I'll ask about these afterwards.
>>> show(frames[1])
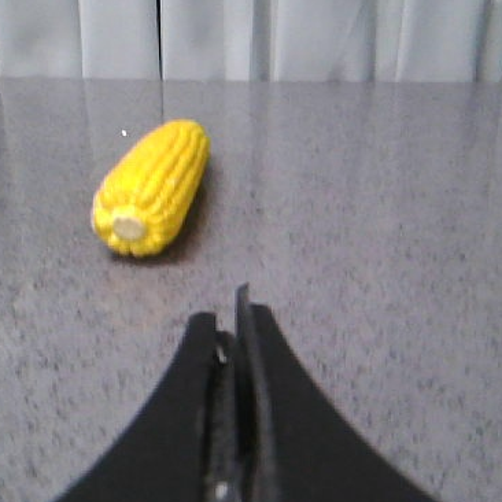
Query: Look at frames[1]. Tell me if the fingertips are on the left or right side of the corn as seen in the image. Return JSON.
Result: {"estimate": "right"}
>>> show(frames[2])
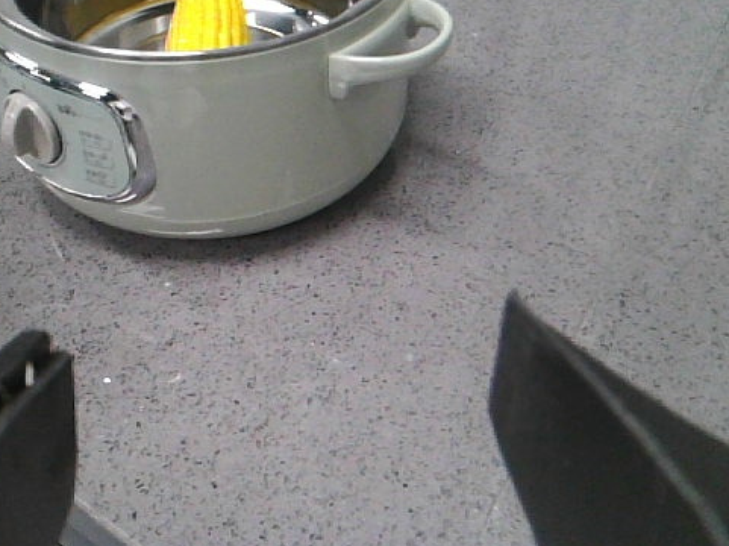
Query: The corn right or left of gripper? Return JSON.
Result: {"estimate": "left"}
